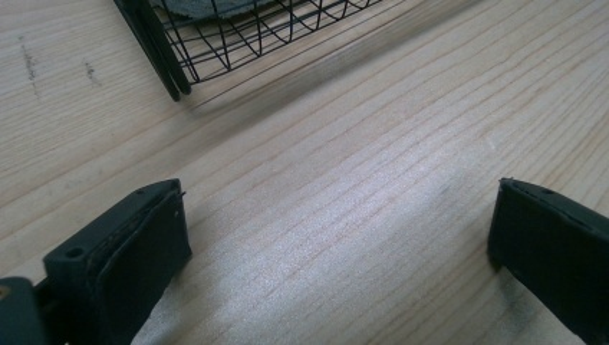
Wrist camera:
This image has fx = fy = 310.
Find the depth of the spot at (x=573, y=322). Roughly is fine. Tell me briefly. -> The depth of the spot at (x=573, y=322) is 7 cm.
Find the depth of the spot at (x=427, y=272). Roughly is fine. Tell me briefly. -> The depth of the spot at (x=427, y=272) is 10 cm.
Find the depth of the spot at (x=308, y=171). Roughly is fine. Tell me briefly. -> The depth of the spot at (x=308, y=171) is 11 cm.
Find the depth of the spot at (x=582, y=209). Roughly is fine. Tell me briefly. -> The depth of the spot at (x=582, y=209) is 7 cm.
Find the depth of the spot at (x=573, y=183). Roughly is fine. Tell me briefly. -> The depth of the spot at (x=573, y=183) is 11 cm.
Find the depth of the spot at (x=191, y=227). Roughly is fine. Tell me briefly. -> The depth of the spot at (x=191, y=227) is 10 cm.
